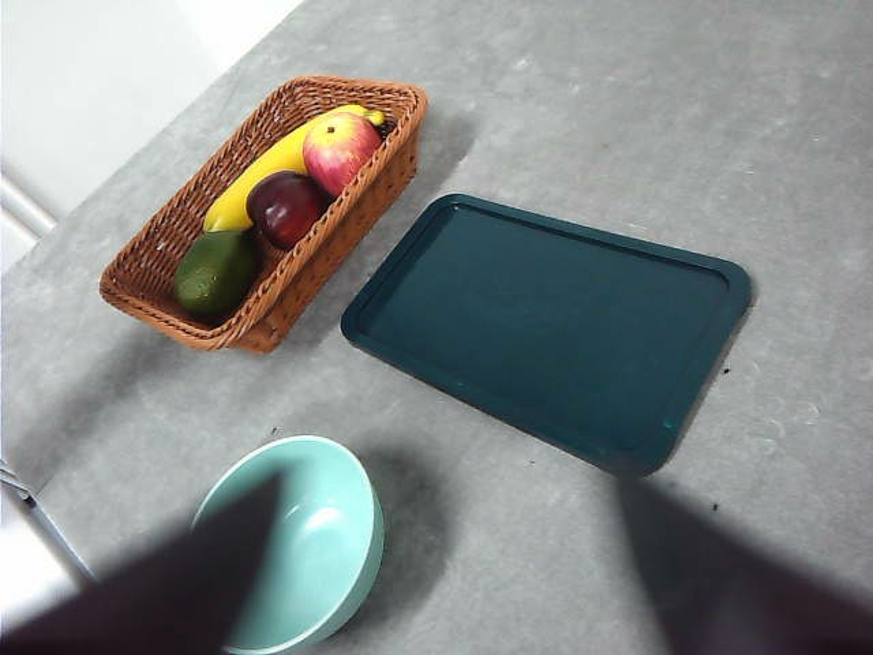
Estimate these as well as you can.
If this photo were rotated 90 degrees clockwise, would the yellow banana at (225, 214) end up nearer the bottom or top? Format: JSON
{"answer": "top"}

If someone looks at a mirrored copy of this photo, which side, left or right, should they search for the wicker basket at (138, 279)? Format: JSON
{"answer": "right"}

